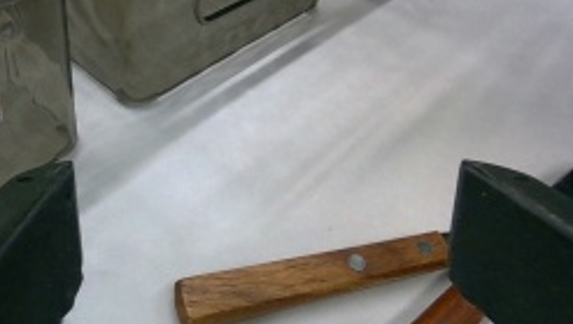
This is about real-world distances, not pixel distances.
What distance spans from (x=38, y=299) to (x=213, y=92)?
0.565ft

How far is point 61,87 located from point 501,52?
0.26m

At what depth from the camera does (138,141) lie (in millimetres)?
206

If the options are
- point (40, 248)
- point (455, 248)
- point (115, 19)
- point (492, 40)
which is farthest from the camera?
point (492, 40)

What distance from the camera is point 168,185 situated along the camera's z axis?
0.637ft

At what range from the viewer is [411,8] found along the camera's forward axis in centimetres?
33.3

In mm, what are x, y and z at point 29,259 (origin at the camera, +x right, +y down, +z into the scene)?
(-38, 15, 71)

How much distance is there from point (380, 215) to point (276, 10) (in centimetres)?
12.5

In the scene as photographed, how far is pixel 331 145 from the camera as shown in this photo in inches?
9.04

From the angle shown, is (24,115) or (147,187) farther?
(147,187)

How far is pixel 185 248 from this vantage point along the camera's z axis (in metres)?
0.18

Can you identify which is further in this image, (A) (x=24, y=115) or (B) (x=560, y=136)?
(B) (x=560, y=136)

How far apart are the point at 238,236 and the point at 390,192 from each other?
0.230 ft

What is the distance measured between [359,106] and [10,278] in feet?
0.68

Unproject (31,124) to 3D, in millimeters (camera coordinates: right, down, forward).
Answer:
(-88, -13, 165)

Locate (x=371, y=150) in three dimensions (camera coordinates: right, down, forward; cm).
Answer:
(3.7, -0.5, 23.4)

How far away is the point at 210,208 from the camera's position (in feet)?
0.63

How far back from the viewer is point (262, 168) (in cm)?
21.1

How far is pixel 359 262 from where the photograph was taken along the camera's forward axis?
0.577ft

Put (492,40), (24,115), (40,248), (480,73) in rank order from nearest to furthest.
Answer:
(40,248), (24,115), (480,73), (492,40)

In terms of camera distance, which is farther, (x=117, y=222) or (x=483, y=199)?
(x=117, y=222)

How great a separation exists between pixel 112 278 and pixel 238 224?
1.97 inches

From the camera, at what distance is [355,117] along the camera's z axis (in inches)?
9.70
